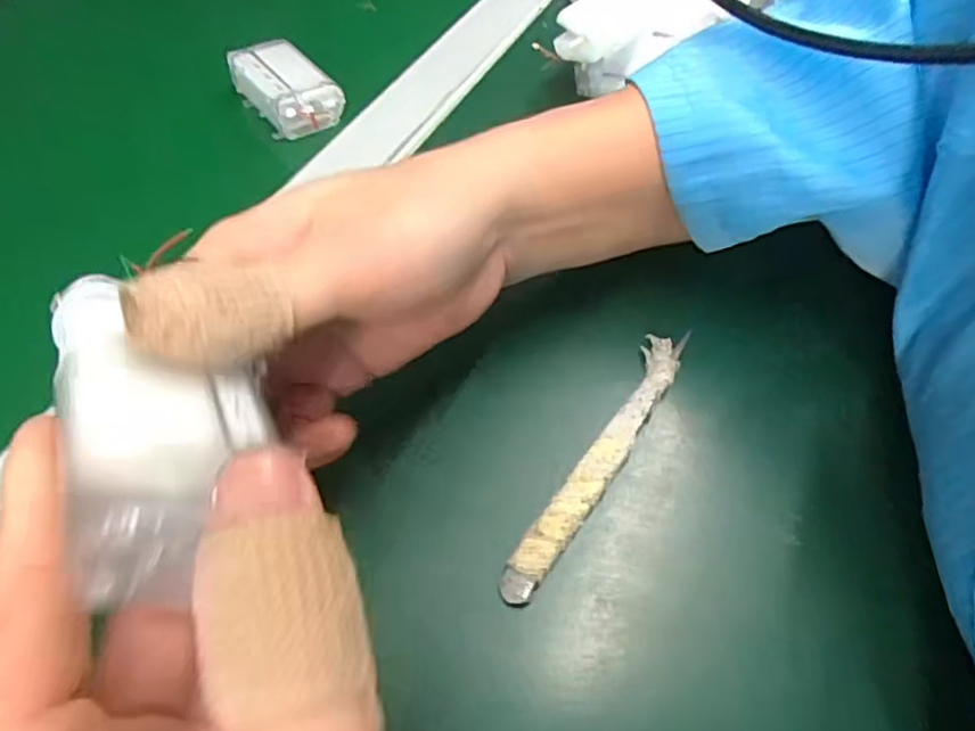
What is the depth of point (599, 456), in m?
0.23
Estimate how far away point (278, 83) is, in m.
0.35
